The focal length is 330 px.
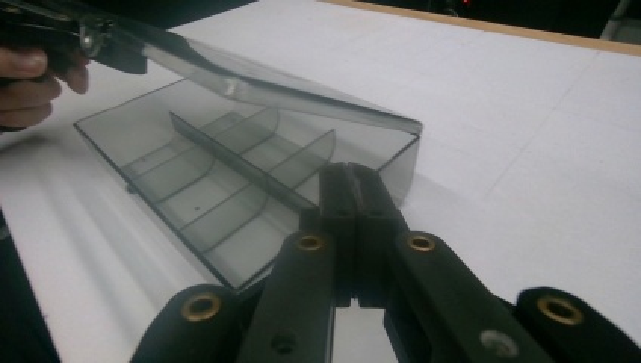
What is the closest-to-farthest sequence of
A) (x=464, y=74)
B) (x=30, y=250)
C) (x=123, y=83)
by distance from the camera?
(x=30, y=250) < (x=464, y=74) < (x=123, y=83)

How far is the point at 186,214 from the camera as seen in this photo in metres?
0.204

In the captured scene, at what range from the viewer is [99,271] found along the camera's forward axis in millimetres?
177

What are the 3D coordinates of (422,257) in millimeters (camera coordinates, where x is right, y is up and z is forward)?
(21, -16, 66)

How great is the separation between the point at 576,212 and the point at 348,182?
16.4cm

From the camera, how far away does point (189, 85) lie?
10.19 inches

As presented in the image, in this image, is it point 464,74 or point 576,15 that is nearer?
point 464,74

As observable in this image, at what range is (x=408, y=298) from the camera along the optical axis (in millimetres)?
62

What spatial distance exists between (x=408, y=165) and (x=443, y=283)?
0.129 meters

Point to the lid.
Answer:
(287, 86)

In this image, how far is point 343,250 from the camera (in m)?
0.080

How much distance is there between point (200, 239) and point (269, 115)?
0.120 meters

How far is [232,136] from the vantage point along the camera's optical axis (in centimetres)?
26.5

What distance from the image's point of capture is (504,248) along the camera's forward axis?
17.1cm

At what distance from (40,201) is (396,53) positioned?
35.7 cm

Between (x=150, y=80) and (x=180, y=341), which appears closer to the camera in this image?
(x=180, y=341)

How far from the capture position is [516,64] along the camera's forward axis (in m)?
0.335

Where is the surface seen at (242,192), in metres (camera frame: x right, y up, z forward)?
(-0.050, -0.008, 0.215)
